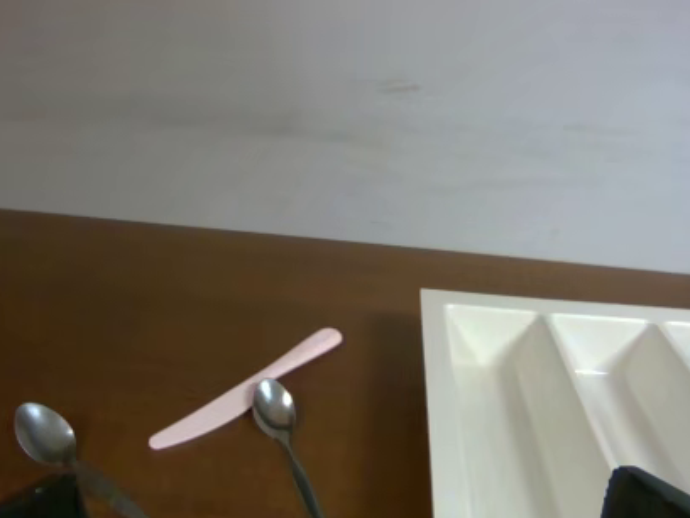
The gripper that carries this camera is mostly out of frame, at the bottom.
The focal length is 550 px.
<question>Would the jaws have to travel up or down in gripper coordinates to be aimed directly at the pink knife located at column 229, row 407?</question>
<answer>Down</answer>
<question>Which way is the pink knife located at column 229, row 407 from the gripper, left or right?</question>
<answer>Left</answer>
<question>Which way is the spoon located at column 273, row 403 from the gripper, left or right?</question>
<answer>Left</answer>
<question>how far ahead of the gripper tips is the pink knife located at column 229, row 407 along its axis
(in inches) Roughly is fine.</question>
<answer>9 inches</answer>
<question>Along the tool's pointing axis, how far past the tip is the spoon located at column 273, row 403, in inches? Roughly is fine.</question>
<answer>8 inches</answer>
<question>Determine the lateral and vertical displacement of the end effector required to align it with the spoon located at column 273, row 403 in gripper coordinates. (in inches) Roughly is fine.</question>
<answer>Left 2 inches / down 5 inches</answer>
